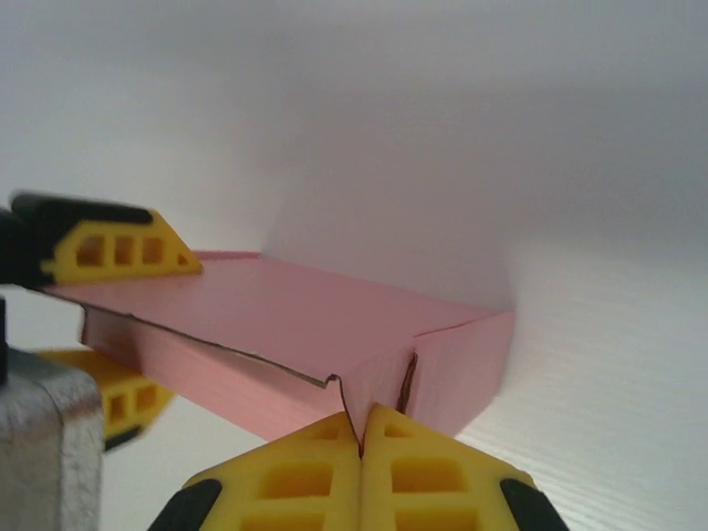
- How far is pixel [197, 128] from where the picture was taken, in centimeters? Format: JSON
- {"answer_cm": 30.0}
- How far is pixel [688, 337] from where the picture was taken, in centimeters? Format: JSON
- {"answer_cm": 15.4}
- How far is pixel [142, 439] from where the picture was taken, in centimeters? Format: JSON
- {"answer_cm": 32.2}
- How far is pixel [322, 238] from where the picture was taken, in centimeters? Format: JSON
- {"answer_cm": 24.1}
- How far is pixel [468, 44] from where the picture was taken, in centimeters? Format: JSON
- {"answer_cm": 19.9}
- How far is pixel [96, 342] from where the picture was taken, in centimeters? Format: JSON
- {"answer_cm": 16.9}
